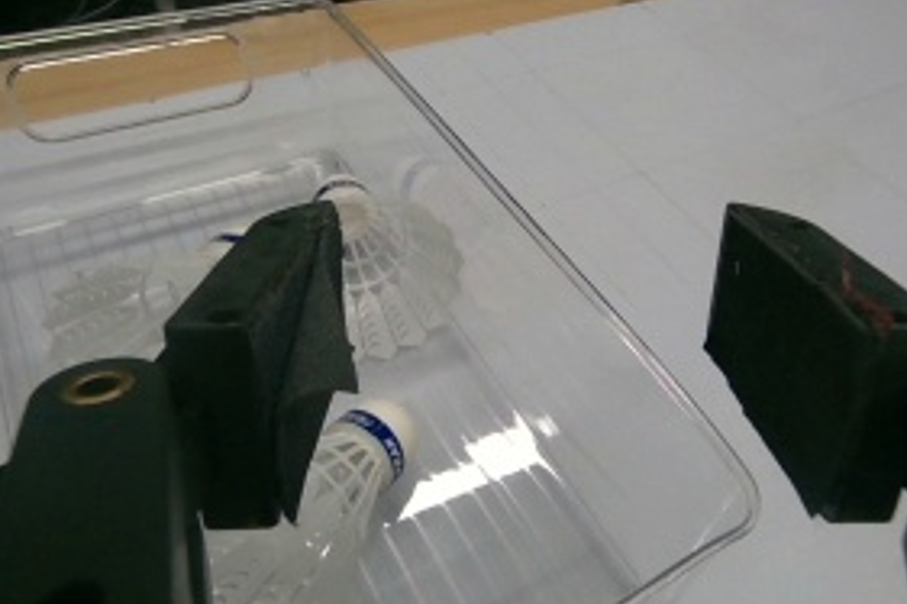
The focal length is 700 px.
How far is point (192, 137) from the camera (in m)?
0.334
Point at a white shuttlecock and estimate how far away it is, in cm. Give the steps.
Position in the image: (401, 260)
Opposite edges: (382, 198), (416, 346)
Size in pixels = √((416 - 382)² + (346 - 198)²) = 152 px
Physical size ≈ 5.9 cm
Depth = focal length · physical size / size in pixels = 700 · 5.9 / 152 = 27.2 cm
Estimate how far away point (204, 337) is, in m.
0.074
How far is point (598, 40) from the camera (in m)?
0.441
